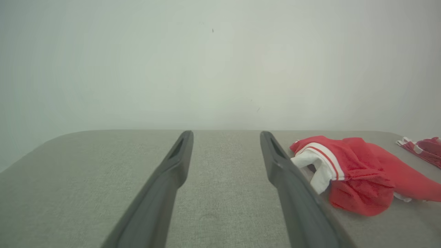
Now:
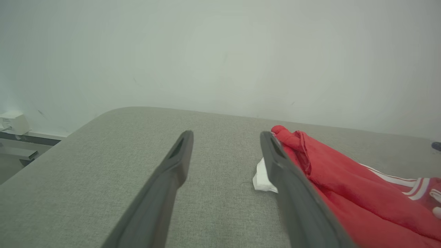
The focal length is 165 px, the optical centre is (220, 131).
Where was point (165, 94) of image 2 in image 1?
[121, 112]
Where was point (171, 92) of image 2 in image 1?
[127, 109]
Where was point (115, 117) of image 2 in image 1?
[55, 147]
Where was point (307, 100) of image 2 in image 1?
[270, 105]
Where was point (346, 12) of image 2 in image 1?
[296, 19]
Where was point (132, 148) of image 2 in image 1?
[69, 189]
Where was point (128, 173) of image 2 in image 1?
[61, 224]
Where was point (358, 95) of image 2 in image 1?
[317, 97]
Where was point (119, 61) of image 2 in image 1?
[61, 79]
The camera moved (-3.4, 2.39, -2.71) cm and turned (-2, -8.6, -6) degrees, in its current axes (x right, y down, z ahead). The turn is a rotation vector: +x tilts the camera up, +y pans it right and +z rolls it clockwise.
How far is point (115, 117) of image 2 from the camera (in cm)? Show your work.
In image 1: (55, 147)
Lens distortion: too large to triangulate
Depth: about 40.1 cm
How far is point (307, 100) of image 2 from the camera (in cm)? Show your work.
In image 1: (270, 105)
Lens distortion: small
Corrected for the turn = (270, 105) rotated by (2, 8.6, 6) degrees = (302, 104)
Disparity in x = 302 - 307 = -5 px, too small to triangulate
Depth: about 60.1 cm
